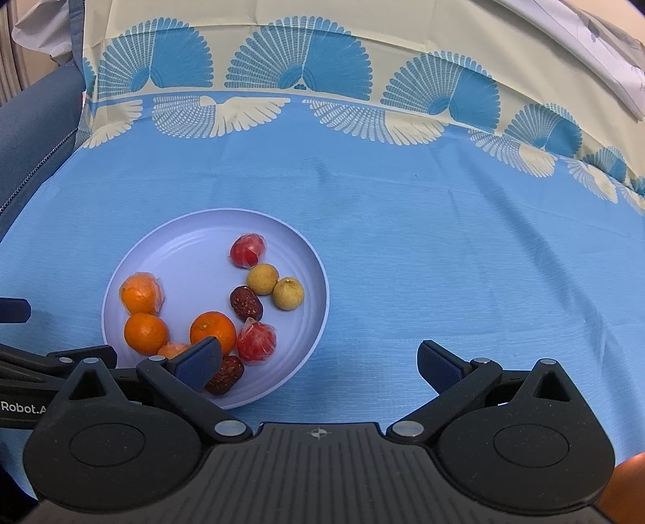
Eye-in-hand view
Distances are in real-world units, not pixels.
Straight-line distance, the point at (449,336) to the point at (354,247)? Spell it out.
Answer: thirteen centimetres
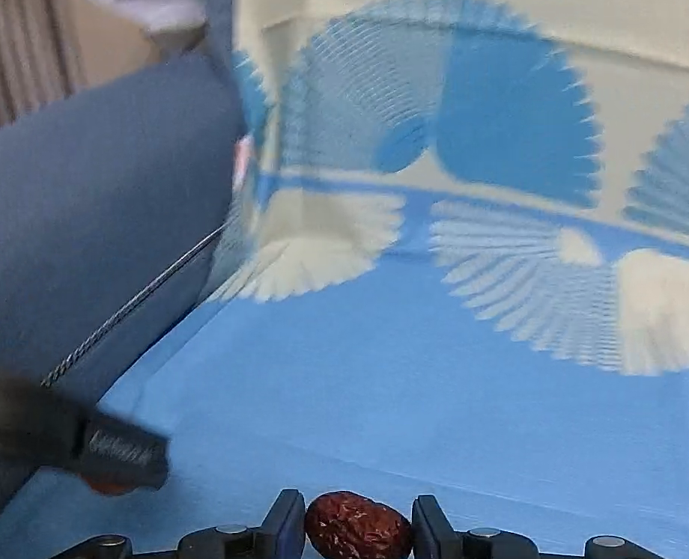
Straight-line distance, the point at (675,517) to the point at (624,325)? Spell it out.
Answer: fifteen centimetres
